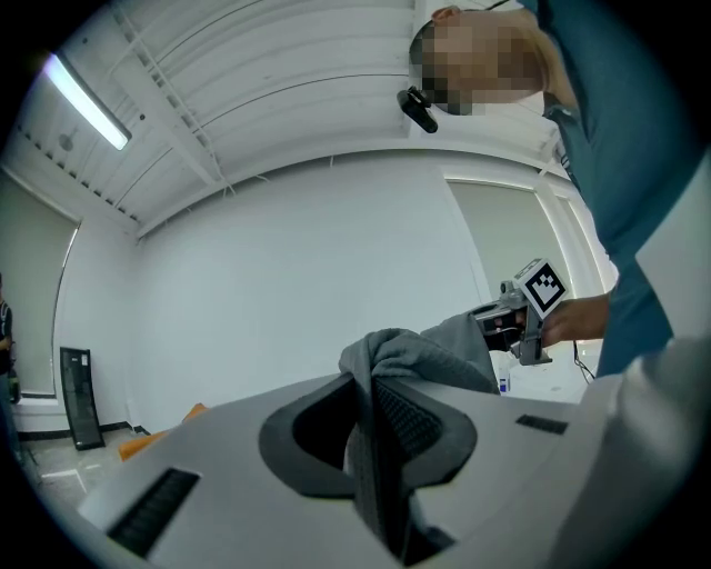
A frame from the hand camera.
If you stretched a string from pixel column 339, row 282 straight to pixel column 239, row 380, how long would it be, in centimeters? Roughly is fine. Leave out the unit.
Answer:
99
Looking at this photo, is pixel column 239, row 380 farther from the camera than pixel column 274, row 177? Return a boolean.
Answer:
False
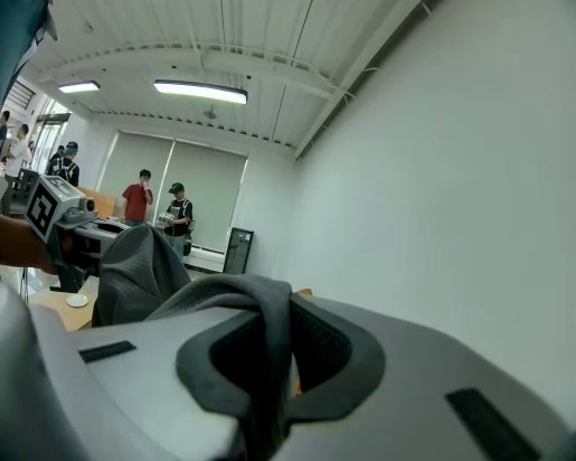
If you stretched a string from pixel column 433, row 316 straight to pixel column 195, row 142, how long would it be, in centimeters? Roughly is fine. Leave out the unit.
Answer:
413
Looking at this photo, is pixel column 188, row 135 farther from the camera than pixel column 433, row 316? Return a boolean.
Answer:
True
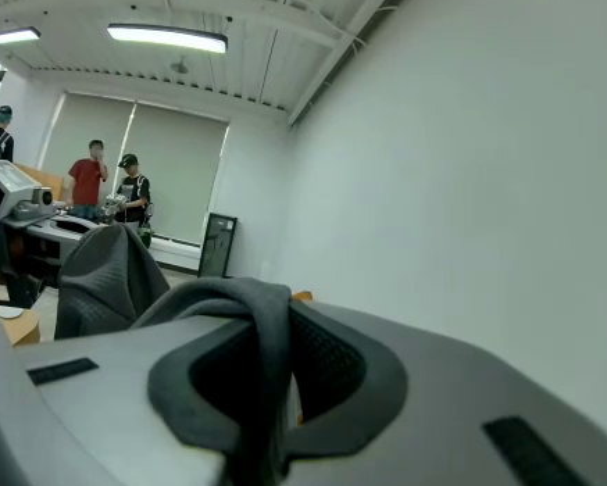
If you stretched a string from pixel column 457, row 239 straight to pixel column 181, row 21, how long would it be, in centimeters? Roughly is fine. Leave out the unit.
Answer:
270
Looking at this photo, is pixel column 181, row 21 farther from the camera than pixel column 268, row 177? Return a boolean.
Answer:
False
